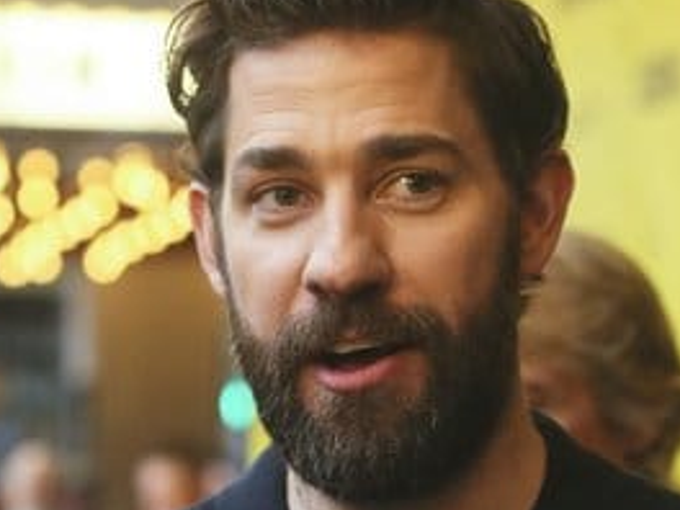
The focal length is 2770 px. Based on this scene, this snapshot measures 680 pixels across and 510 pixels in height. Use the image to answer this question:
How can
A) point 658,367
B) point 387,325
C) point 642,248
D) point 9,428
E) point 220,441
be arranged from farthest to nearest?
1. point 9,428
2. point 220,441
3. point 642,248
4. point 658,367
5. point 387,325

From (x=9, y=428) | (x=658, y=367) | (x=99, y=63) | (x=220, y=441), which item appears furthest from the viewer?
(x=9, y=428)

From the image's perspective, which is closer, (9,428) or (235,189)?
(235,189)

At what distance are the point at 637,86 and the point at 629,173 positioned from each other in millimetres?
182

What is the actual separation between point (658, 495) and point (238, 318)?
1.47ft

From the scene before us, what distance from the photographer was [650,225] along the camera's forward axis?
220 inches

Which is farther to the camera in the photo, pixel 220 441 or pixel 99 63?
pixel 220 441

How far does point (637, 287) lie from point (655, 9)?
1.78 meters

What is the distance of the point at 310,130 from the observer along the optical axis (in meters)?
2.57

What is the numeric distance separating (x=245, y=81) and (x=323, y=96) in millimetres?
97

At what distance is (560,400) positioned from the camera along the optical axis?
3.79 metres

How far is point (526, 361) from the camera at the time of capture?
12.5 feet

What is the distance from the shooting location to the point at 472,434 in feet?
8.36

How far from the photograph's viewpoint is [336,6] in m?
2.60

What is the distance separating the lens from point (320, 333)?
2.50m

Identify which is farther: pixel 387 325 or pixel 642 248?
pixel 642 248

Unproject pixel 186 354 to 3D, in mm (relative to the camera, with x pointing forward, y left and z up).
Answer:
(25512, 1415, -915)

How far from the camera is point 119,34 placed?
36.1 ft

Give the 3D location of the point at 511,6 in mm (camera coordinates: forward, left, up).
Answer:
(2743, -169, 245)

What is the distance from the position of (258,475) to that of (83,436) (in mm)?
24252

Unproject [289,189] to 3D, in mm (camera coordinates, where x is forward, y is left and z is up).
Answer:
(2592, 47, 61)

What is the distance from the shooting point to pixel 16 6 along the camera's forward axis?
1051 centimetres

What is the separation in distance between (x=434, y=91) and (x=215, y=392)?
2306 cm
